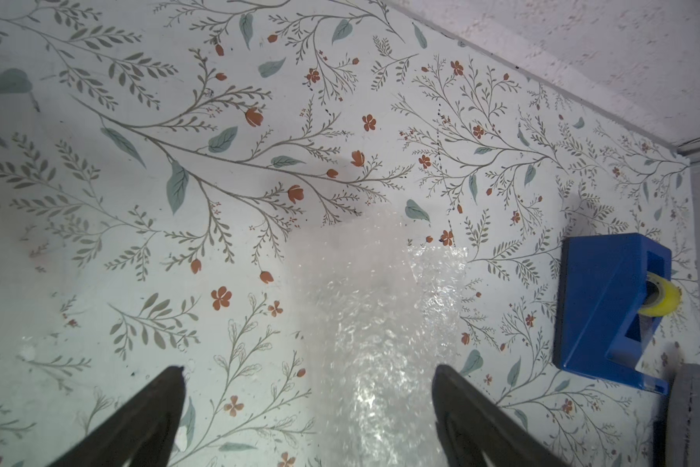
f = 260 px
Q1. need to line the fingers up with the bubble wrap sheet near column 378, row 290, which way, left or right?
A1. right

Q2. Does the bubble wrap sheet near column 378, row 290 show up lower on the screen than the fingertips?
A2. no

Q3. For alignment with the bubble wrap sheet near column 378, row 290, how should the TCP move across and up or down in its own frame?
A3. right 5.6 centimetres and down 6.7 centimetres

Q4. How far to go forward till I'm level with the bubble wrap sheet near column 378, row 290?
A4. 13.0 centimetres

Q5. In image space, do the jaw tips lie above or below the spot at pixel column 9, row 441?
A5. above

